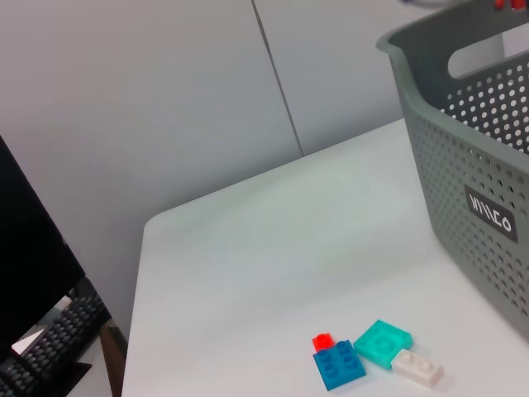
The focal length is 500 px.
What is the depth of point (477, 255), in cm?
37.4
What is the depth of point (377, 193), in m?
0.62
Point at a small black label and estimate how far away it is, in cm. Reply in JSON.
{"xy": [491, 212], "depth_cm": 32.3}
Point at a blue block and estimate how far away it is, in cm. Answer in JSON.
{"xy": [339, 363], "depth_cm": 38.7}
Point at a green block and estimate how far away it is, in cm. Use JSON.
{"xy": [383, 341], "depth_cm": 39.3}
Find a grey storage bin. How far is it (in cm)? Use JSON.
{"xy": [465, 198], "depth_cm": 35.7}
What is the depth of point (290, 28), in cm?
76.5
